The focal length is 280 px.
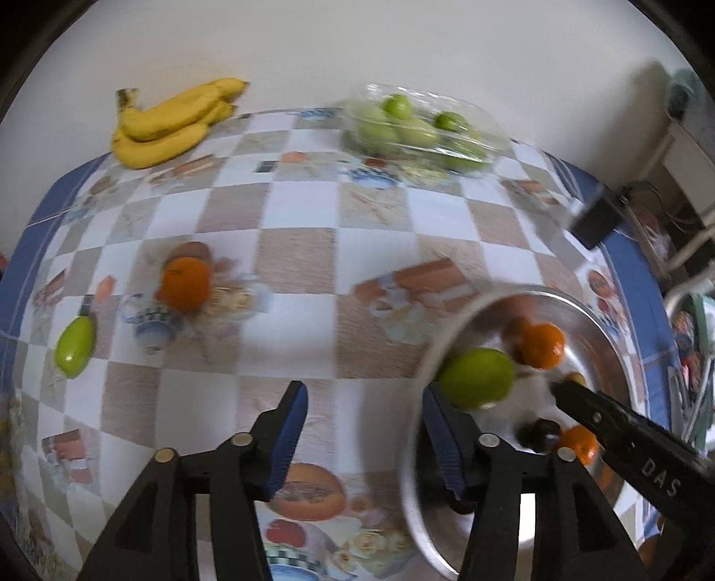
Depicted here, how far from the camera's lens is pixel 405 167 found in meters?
0.266

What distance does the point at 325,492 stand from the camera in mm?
142

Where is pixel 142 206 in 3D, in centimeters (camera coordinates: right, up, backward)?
(-24.7, 12.1, -21.7)

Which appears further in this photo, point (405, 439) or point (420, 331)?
point (420, 331)

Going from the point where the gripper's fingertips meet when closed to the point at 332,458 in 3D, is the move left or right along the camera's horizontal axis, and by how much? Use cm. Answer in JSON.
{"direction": "left", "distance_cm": 1.8}

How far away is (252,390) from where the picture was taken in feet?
0.537

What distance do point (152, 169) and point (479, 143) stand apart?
0.405 meters

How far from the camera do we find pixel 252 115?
306 mm

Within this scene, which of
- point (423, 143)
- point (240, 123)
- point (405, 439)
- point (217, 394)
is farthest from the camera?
point (240, 123)

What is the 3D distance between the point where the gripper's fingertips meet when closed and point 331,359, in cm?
5.1

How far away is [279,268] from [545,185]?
37.3 cm

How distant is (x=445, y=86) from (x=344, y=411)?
1.418ft

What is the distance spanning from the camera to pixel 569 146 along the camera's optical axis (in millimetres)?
330

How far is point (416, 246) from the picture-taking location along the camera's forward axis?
220 mm

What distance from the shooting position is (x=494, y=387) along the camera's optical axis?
14.9 cm

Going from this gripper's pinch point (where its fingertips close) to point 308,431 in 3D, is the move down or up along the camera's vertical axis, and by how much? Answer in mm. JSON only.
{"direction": "down", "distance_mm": 38}

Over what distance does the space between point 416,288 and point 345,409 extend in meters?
0.103

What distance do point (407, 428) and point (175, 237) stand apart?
0.807 feet

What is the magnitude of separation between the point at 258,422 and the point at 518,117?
51.3cm

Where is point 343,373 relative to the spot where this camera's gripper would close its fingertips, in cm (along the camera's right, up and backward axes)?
(-1.2, -0.3, -4.4)

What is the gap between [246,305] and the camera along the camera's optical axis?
7.33 inches

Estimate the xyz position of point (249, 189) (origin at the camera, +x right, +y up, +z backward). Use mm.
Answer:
(-109, 122, -231)

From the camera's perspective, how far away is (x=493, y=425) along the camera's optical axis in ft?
0.546

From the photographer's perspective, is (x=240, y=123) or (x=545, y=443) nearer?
(x=545, y=443)

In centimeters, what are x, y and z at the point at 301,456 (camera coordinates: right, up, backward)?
(-3.7, -8.7, -15.1)

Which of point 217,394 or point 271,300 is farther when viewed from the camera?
point 271,300

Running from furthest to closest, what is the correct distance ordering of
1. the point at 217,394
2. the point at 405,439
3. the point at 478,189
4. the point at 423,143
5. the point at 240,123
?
the point at 240,123
the point at 478,189
the point at 423,143
the point at 217,394
the point at 405,439
